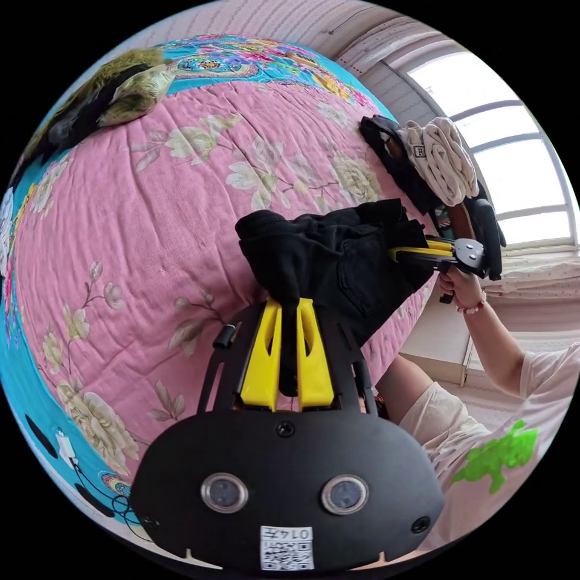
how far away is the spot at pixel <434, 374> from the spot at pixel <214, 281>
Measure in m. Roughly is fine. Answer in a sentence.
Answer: Between the spot at pixel <214, 281> and the spot at pixel <434, 374>, the distance is 1.48 m.
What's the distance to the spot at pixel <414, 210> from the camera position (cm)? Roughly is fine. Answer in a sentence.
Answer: Relative to the camera, the spot at pixel <414, 210> sits at a depth of 45 cm.
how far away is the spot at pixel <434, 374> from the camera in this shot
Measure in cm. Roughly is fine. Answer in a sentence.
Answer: In this image, the depth of the spot at pixel <434, 374> is roughly 91 cm.
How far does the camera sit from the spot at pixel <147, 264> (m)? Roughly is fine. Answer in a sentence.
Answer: From where the picture was taken, the spot at pixel <147, 264> is about 0.15 m away.
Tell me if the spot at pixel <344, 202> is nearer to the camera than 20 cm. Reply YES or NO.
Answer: NO
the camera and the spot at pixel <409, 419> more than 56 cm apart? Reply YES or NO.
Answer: NO
